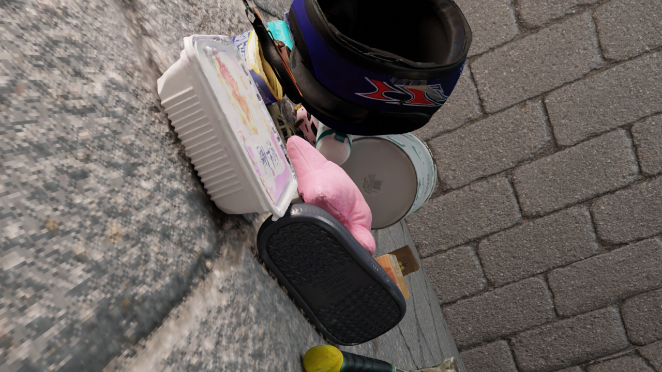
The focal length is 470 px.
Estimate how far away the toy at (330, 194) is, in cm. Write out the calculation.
Endpoints: (288, 138), (373, 252)
Physical span ≈ 19.2 cm
Span in the image = √((373 − 288)² + (252 − 138)²) = 142 px
Distance = focal length × physical span ÷ span in the image = 470 × 19.2 ÷ 142 = 63.5 cm
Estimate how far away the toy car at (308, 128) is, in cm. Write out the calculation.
Endpoints: (298, 104), (314, 146)
Physical span ≈ 8.7 cm
Span in the image = √((314 − 298)² + (146 − 104)²) = 45 px
Distance = focal length × physical span ÷ span in the image = 470 × 8.7 ÷ 45 = 90.9 cm
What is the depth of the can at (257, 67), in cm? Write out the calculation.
Endpoints: (242, 33), (277, 101)
Physical span ≈ 10.8 cm
Span in the image = √((277 − 242)² + (101 − 33)²) = 76 px
Distance = focal length × physical span ÷ span in the image = 470 × 10.8 ÷ 76 = 66.8 cm
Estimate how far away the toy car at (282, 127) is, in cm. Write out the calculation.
Endpoints: (266, 105), (285, 147)
Physical span ≈ 6.9 cm
Span in the image = √((285 − 266)² + (147 − 105)²) = 46 px
Distance = focal length × physical span ÷ span in the image = 470 × 6.9 ÷ 46 = 70.5 cm
